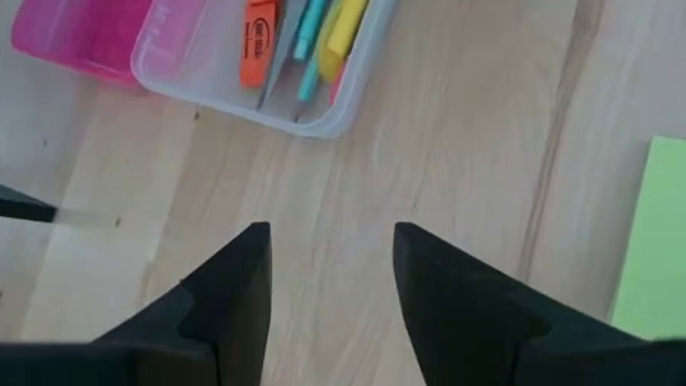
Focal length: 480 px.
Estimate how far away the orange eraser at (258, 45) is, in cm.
27.1
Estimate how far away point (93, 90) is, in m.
0.33
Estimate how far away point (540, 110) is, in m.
0.20
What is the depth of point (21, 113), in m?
0.35
